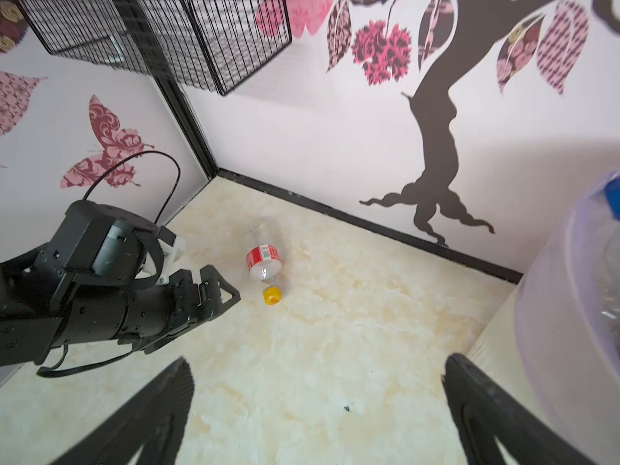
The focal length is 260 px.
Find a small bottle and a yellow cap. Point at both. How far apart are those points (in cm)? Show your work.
Small bottle: pixel (262, 259), depth ~ 47.3 cm
Yellow cap: pixel (272, 294), depth ~ 45.0 cm
Offset in the image plane ~ 5.9 cm
Depth offset = 47.3 - 45.0 = 2.3 cm
Distance = sqrt(offset in the image plane**2 + depth offset**2) = sqrt(5.9**2 + 2.3**2) = 6.3 cm
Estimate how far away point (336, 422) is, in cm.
36.7
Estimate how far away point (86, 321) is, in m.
0.245
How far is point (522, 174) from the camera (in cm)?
38.6
